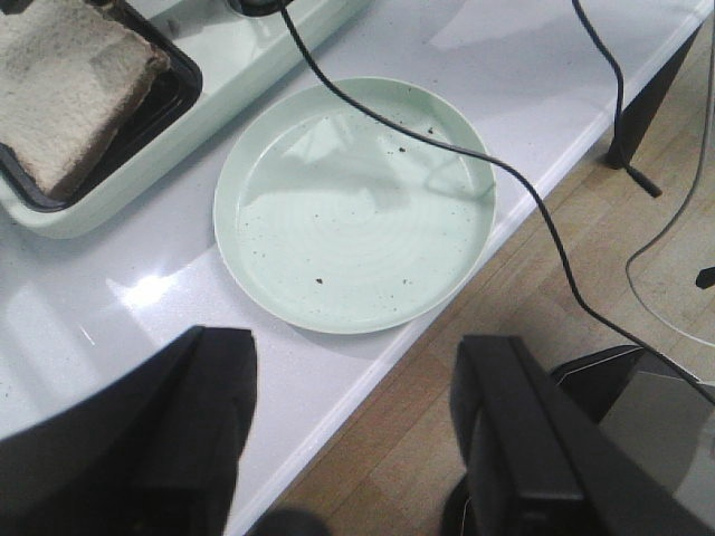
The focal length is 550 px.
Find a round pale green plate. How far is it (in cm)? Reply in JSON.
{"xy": [351, 223], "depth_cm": 36.9}
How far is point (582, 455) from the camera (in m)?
0.078
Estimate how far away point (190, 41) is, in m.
0.373
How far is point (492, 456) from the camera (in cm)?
8.5
